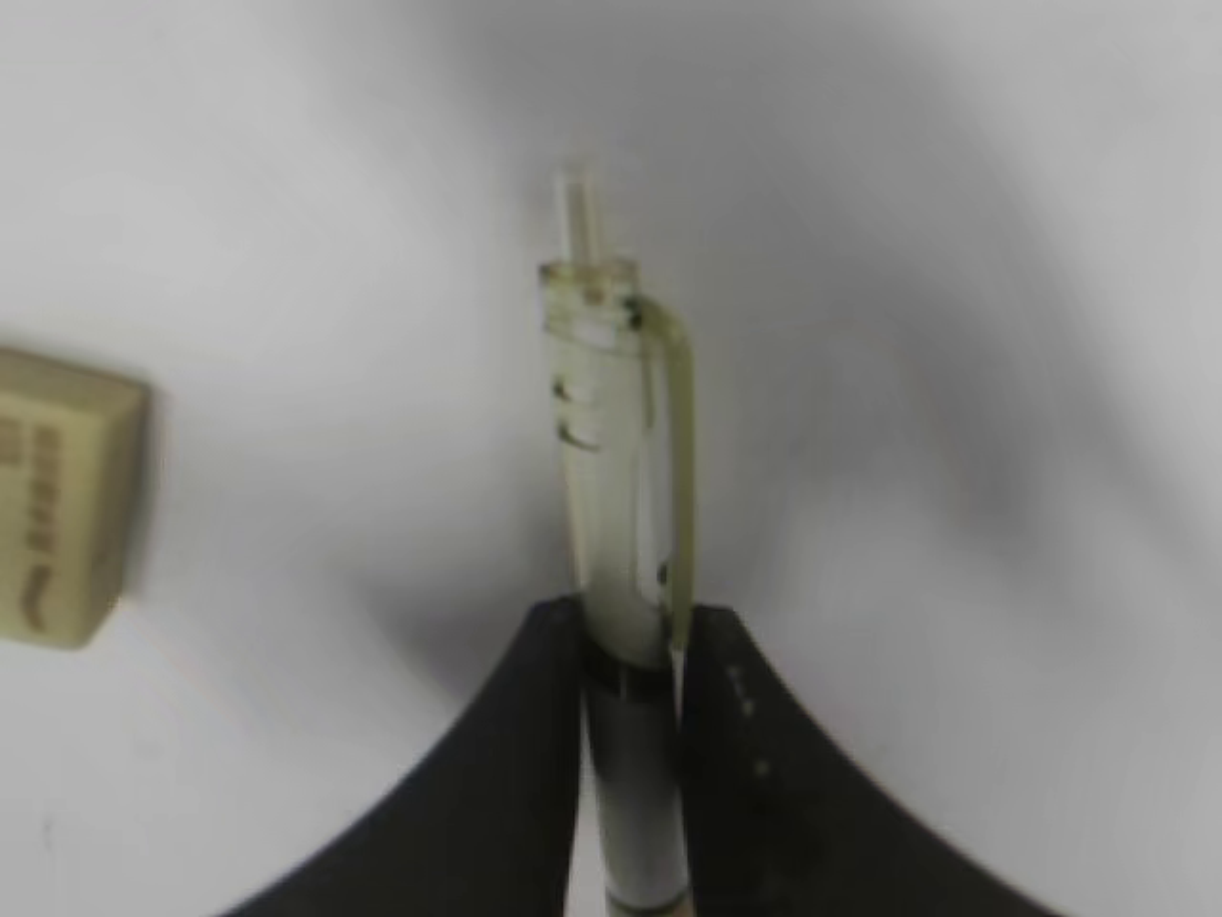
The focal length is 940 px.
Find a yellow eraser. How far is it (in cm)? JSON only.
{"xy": [69, 419], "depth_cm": 11.3}
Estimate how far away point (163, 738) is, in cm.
14.3
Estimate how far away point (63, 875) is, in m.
0.15
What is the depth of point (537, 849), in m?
0.07
